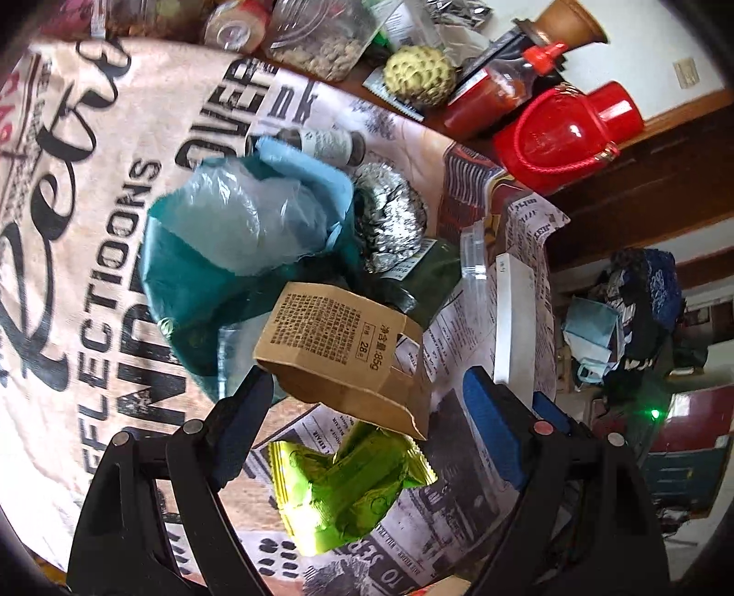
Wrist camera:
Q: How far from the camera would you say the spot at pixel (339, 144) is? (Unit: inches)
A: Approx. 6.2 inches
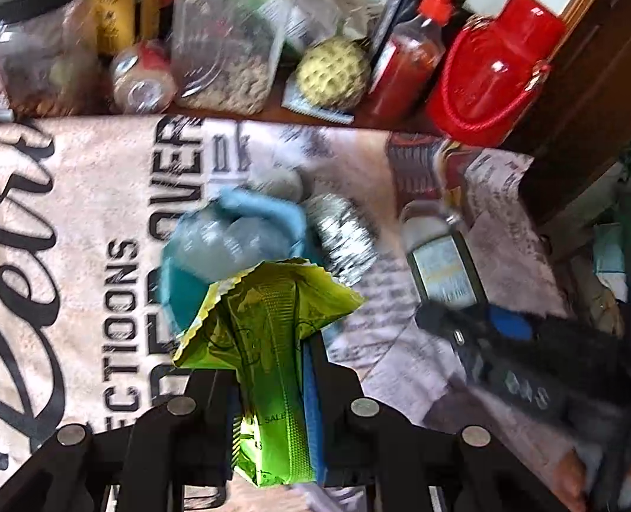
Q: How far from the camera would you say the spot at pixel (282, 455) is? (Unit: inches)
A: Approx. 4.0 inches
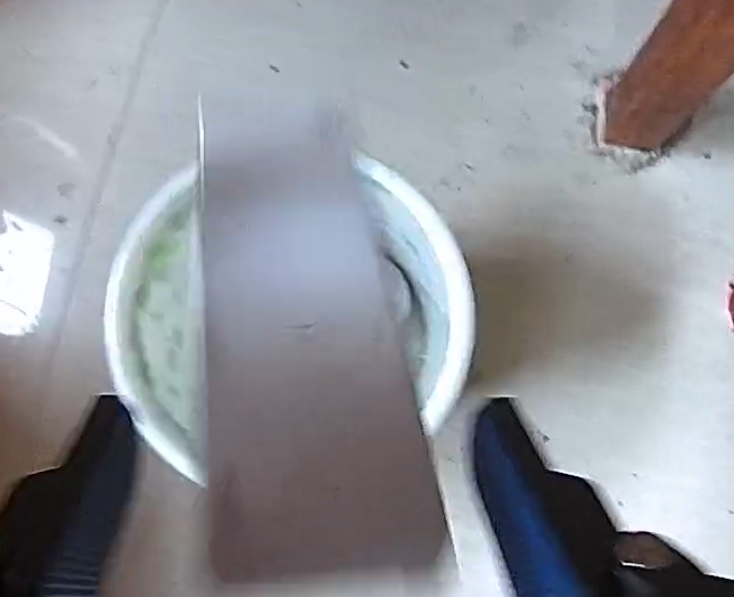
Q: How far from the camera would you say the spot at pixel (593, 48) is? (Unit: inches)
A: Approx. 20.4 inches
